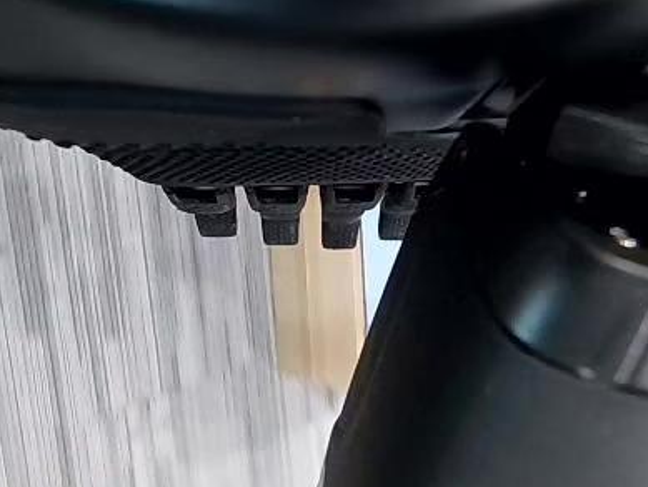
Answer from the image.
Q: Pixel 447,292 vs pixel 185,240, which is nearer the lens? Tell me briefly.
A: Looks like pixel 447,292.
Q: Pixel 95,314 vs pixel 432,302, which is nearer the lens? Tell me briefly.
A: Looks like pixel 432,302.
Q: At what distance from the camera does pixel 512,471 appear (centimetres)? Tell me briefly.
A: Its depth is about 6.4 cm.
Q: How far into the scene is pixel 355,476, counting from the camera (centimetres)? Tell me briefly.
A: 7.7 cm from the camera.
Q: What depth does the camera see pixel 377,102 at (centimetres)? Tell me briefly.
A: Roughly 6.3 cm.
